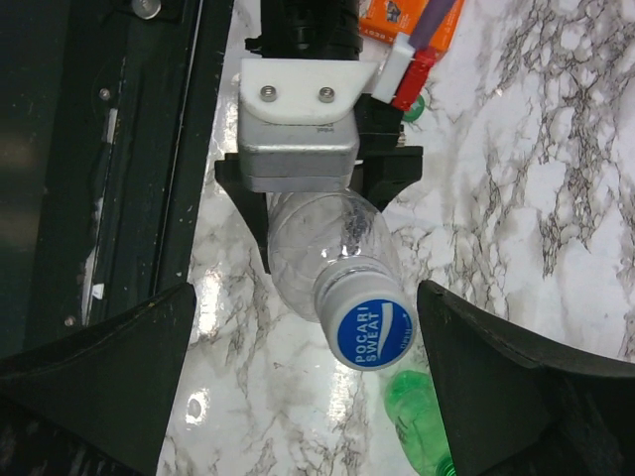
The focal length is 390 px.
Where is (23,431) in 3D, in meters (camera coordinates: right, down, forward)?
(-0.050, 0.032, 0.064)

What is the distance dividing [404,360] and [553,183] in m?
0.248

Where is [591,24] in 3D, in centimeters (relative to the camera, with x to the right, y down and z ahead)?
(29.0, -23.1, 41.2)

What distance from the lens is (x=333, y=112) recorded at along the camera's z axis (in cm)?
13.2

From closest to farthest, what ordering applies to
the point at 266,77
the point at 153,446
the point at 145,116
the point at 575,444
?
the point at 575,444, the point at 153,446, the point at 266,77, the point at 145,116

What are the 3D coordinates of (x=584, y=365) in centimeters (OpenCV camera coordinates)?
(4.8, 2.3, 6.9)

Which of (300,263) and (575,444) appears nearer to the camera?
(575,444)

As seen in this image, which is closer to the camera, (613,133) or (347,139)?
(347,139)

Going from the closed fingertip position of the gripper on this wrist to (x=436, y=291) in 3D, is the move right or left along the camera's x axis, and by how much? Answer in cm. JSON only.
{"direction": "right", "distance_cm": 4.4}

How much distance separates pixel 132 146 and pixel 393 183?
319mm

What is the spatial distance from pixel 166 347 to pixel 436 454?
0.813 feet

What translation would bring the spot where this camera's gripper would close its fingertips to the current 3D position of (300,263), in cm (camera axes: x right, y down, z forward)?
(-0.2, -1.0, 1.0)

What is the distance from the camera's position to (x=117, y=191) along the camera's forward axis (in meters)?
0.406

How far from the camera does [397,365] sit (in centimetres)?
41.6

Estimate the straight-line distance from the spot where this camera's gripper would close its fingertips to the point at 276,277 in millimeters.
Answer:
30

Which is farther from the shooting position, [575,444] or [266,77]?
[266,77]

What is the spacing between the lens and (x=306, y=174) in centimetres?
13.7

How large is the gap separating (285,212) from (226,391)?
0.301 metres

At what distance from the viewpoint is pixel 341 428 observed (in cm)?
41.6

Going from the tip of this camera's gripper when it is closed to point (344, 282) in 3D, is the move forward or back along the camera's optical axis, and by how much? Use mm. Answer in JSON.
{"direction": "back", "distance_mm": 20}

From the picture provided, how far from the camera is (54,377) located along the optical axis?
2.82 inches

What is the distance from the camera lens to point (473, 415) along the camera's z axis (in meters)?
0.095

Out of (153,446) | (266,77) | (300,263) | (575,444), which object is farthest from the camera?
(300,263)

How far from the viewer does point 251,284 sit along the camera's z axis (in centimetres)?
41.1

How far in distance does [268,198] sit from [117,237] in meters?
0.252

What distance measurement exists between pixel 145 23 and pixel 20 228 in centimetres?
25.1

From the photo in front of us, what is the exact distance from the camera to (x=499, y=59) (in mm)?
410
